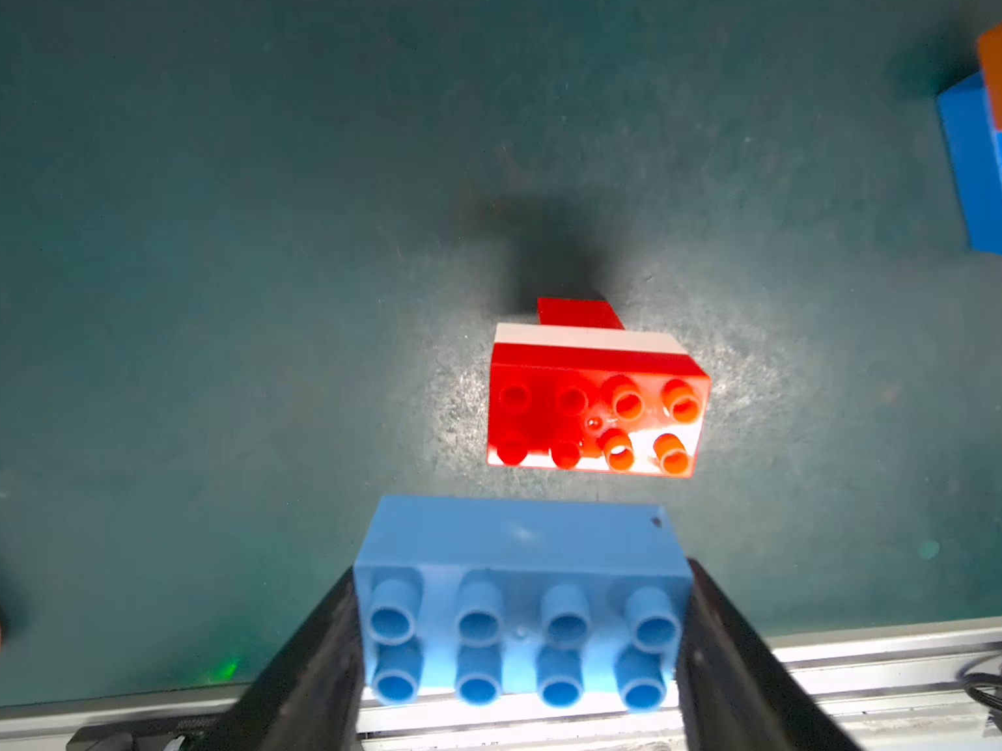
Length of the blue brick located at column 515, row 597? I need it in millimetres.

59 mm.

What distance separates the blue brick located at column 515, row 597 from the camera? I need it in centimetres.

7.8 cm.

